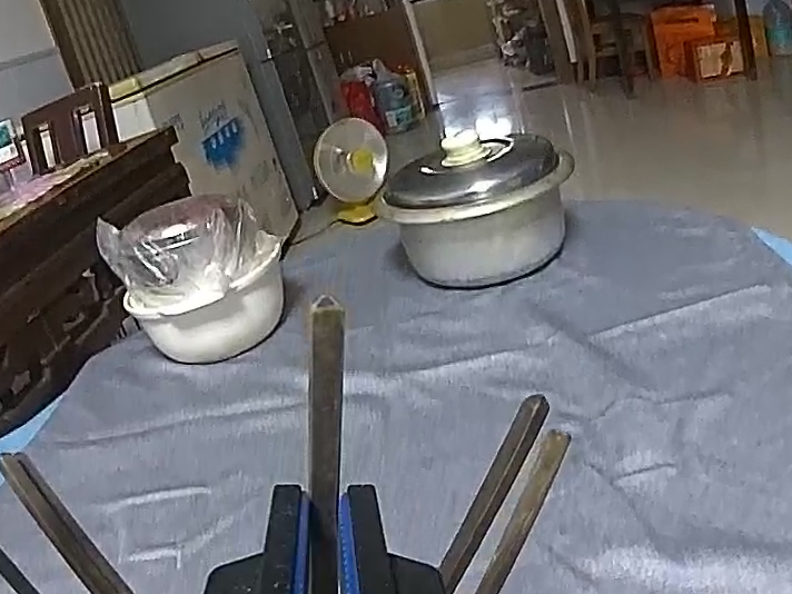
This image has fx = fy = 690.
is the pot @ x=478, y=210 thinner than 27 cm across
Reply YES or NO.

YES

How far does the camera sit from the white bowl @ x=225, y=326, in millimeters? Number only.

701

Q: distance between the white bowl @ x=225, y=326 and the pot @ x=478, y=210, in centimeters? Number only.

27.9

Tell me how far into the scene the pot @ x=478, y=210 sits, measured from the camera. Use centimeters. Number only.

62.5

